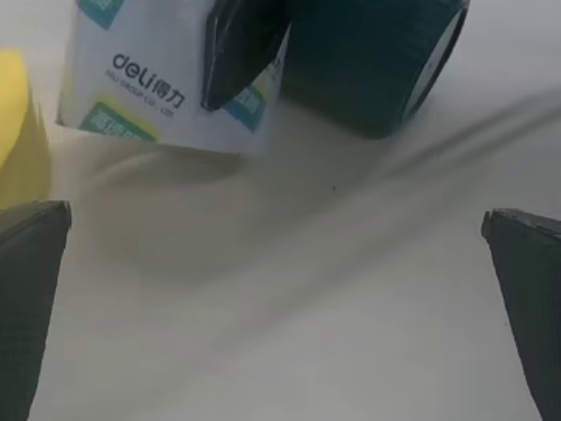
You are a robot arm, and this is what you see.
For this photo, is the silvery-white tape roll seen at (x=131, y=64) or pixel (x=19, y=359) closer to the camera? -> Pixel (x=19, y=359)
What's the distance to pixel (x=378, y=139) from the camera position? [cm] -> 30.8cm
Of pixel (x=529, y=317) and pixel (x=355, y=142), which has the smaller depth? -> Pixel (x=529, y=317)
